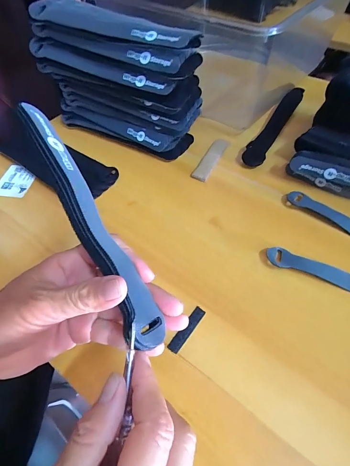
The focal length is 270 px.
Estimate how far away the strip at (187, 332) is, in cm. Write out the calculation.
Edges: (201, 309), (170, 351)
Physical span ~ 4.8 cm
Apparent span = sqrt((201 - 170)**2 + (351 - 309)**2) = 52 px
Distance from the camera = focal length * physical span / apparent span = 270 * 4.8 / 52 = 24.9 cm
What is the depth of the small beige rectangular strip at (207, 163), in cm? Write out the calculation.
Edges: (222, 139), (196, 179)
Physical span ~ 6.7 cm
Apparent span = sqrt((222 - 196)**2 + (179 - 139)**2) = 48 px
Distance from the camera = focal length * physical span / apparent span = 270 * 6.7 / 48 = 37.7 cm
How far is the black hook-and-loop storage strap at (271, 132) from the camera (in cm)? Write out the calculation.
Edges: (295, 87), (246, 167)
Physical span ~ 14.3 cm
Apparent span = sqrt((295 - 246)**2 + (167 - 87)**2) = 94 px
Distance from the camera = focal length * physical span / apparent span = 270 * 14.3 / 94 = 41.1 cm
